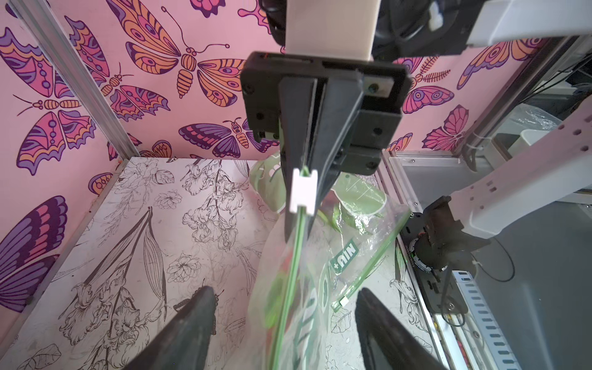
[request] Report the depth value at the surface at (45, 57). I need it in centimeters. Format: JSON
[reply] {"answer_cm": 41.8}
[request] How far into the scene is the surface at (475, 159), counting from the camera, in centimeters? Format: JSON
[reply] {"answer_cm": 63.5}
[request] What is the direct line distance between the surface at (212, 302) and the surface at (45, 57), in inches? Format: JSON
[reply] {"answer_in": 24.7}
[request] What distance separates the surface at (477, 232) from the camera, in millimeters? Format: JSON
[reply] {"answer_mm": 314}
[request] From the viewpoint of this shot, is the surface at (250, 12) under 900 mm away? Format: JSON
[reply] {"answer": true}
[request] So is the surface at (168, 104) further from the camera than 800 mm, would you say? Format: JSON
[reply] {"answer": false}
